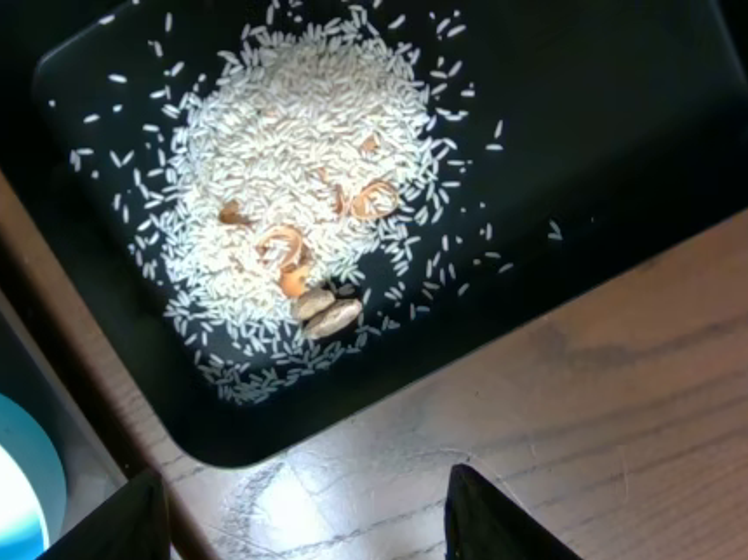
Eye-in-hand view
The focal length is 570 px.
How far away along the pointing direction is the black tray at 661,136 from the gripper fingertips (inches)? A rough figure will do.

6

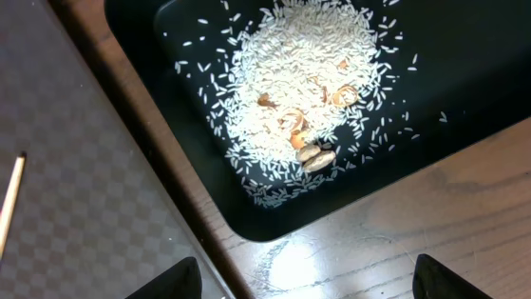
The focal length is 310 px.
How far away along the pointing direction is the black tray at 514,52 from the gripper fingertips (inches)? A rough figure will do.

6

